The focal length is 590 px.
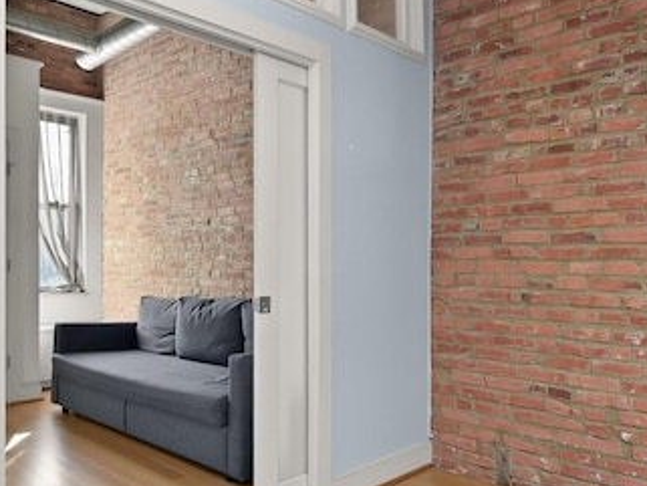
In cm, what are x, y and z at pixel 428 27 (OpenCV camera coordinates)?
(64, -133, 374)

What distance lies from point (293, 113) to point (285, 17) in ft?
1.49

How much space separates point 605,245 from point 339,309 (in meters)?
1.37

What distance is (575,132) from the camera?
10.4 ft

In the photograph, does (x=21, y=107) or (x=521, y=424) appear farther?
(x=21, y=107)

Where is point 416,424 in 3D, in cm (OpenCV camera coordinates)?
(56, 111, 361)

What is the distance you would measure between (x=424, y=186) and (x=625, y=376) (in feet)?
4.93

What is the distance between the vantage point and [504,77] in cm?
343

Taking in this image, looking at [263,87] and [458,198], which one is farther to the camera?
[458,198]

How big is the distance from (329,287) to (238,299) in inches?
71.2

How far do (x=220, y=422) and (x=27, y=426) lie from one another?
6.78 ft

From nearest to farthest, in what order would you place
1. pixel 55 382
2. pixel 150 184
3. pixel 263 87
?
pixel 263 87, pixel 55 382, pixel 150 184

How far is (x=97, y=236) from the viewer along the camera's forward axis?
639cm

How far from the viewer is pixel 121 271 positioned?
242 inches

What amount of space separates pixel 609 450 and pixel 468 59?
227 centimetres

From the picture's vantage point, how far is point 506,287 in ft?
11.1

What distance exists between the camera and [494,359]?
343cm

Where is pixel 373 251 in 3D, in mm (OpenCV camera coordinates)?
(275, 48, 3339)

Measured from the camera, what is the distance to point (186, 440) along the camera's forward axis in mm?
3500

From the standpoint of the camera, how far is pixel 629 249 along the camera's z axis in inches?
118

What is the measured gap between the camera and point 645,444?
2925 mm

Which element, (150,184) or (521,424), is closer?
(521,424)

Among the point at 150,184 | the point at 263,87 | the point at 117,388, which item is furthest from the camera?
the point at 150,184
